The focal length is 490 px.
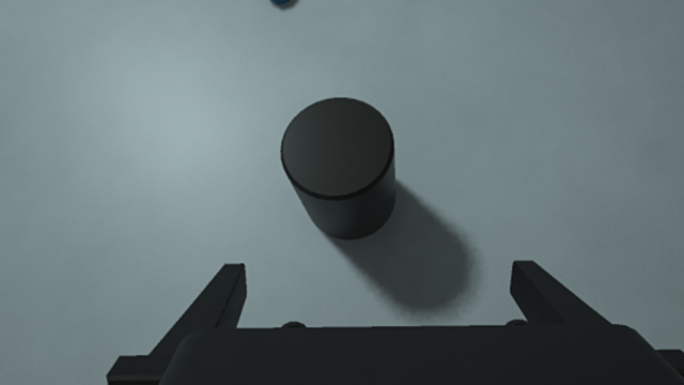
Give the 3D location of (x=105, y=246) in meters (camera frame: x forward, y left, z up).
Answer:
(0.165, 0.080, -0.018)

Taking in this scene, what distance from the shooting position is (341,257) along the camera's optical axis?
15.4 centimetres

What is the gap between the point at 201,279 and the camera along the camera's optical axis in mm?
157

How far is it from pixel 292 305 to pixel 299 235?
22 millimetres

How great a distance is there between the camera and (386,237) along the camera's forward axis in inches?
6.10

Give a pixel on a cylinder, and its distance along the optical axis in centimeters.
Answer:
[342,166], 12.4 centimeters

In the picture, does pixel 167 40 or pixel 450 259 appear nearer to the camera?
pixel 450 259

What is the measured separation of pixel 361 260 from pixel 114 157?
0.319 ft

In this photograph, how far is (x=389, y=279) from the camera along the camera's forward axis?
150mm

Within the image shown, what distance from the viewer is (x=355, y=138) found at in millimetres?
126

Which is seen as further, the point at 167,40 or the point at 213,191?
the point at 167,40

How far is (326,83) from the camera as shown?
178mm

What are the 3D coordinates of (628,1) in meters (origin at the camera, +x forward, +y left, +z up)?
(0.176, -0.103, 0.069)

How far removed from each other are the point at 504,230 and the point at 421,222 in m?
0.026

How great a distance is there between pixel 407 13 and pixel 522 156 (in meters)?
0.070

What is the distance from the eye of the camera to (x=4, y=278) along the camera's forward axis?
16.5 cm

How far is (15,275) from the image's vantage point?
165 millimetres
